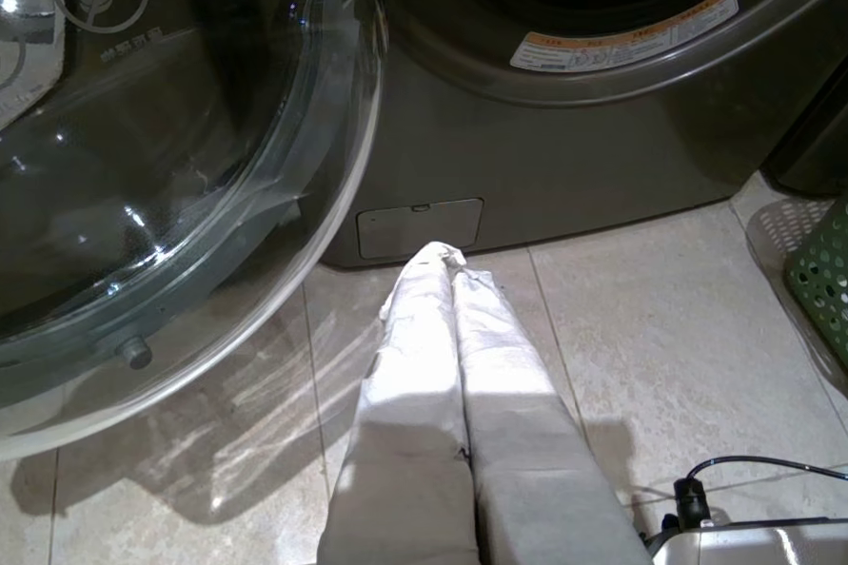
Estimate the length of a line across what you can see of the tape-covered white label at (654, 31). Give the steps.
True size ≈ 24.0 cm
Edges: (511, 63), (736, 13)
Size in pixels = √((736 − 511)² + (63 − 13)²) = 230 px
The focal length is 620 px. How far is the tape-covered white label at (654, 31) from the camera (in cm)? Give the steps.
Distance = focal length × true size / size in pixels = 620 × 24.0 / 230 = 64.7 cm
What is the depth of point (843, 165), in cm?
88.9
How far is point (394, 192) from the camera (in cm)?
74.4
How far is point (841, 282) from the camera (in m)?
0.773
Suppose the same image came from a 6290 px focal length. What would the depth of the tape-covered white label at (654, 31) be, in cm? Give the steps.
Distance = focal length × true size / size in pixels = 6290 × 24.0 / 230 = 656.3 cm
